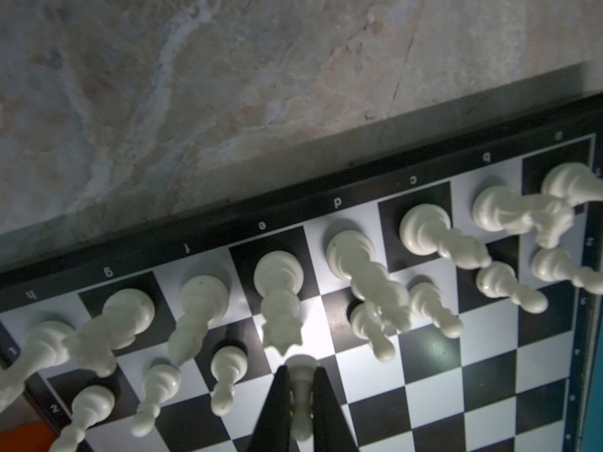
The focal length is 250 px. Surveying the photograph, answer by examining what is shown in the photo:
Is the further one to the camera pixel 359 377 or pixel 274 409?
pixel 359 377

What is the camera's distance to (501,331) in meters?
0.132

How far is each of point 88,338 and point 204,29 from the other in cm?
10.8

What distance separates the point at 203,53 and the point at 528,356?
21.1 cm

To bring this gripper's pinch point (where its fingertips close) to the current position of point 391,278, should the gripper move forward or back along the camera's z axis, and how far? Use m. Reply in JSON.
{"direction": "forward", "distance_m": 0.022}

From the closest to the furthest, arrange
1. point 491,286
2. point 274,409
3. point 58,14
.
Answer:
point 274,409 → point 58,14 → point 491,286

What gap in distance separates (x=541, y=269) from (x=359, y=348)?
9.0 cm

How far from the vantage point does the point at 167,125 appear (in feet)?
0.343

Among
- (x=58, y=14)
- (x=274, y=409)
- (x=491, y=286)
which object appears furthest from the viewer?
(x=491, y=286)

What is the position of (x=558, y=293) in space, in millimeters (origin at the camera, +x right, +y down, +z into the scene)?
(130, 32, 130)

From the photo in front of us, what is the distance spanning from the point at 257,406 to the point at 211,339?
0.143 ft

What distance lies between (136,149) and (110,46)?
0.113 ft

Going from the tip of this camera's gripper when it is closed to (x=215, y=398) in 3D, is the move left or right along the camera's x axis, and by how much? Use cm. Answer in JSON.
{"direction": "left", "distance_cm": 3.1}

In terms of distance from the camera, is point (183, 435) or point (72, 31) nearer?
point (72, 31)

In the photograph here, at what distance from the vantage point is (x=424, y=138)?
0.387ft

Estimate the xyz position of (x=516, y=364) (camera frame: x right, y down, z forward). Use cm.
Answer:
(11.8, 7.1, 13.9)

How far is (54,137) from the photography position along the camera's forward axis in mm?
101

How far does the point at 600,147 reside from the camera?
111 mm

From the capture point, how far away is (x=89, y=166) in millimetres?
105

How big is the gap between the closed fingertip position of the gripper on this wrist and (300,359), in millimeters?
9

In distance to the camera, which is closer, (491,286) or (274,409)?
(274,409)

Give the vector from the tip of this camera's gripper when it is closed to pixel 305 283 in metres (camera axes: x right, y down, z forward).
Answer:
(0.004, -0.030, 0.018)

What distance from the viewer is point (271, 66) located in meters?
0.104

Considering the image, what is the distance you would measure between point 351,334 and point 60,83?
0.504ft

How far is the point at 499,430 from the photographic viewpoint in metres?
0.152

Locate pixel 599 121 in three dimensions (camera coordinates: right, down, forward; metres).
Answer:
(0.123, -0.040, 0.108)

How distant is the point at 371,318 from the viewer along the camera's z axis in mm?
112
